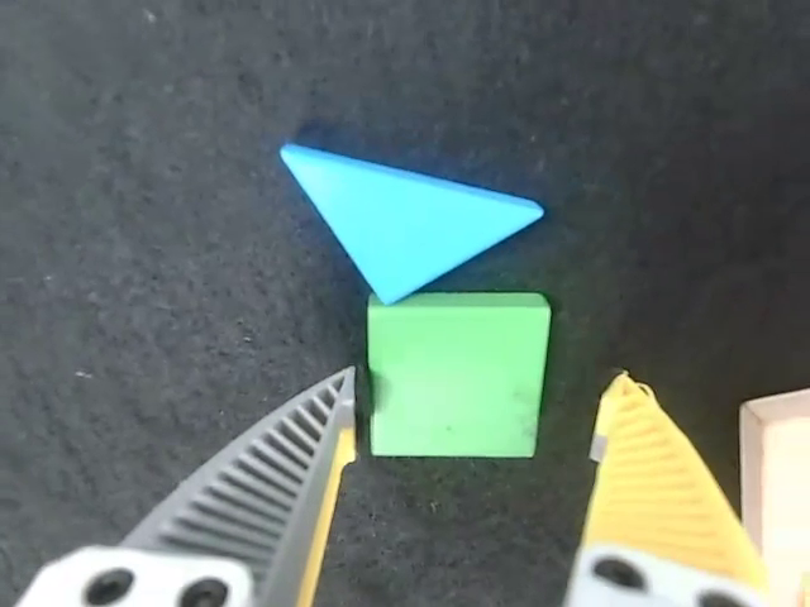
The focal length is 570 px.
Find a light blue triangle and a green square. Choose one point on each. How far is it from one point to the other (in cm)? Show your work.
Light blue triangle: at (405, 219), depth ≈ 10.0 cm
Green square: at (458, 372), depth ≈ 11.3 cm
Gap in the image plane ≈ 3.0 cm
Depth gap = 11.3 − 10.0 = 1.3 cm
Distance = √(gap in the image plane² + depth gap²) = √(3.0² + 1.3²) = 3.3 cm
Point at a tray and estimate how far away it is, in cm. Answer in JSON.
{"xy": [778, 462], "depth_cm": 11.6}
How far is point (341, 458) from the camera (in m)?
0.10
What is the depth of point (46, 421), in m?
0.12
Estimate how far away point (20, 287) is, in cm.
10.7
